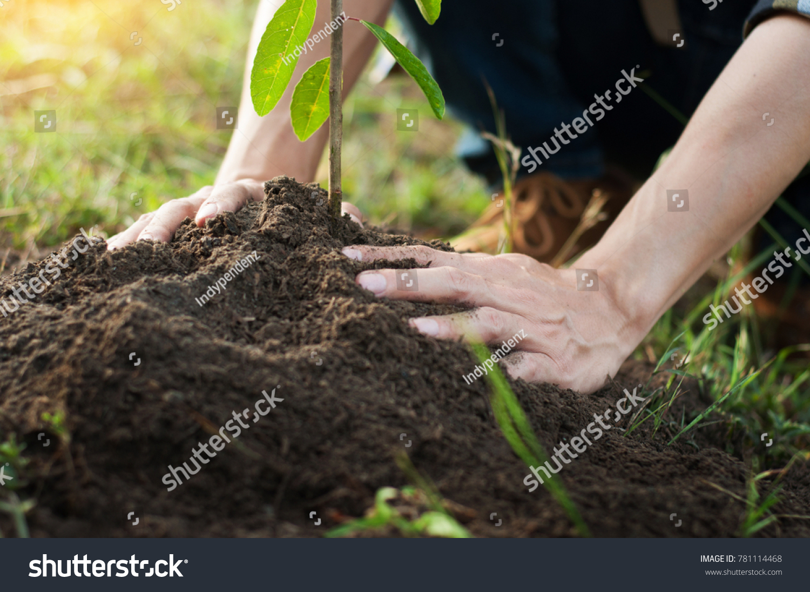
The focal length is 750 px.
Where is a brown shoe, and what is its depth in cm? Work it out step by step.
Location: (549, 215)
Endpoints: (450, 243), (638, 186)
Apparent span = sqrt((638 - 450)**2 + (243 - 186)**2) = 196 px
True span ~ 17.0 cm
Distance from the camera = focal length * true span / apparent span = 750 * 17.0 / 196 = 65.1 cm
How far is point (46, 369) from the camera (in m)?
0.300
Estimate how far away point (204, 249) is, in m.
0.351
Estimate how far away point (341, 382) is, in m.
0.303
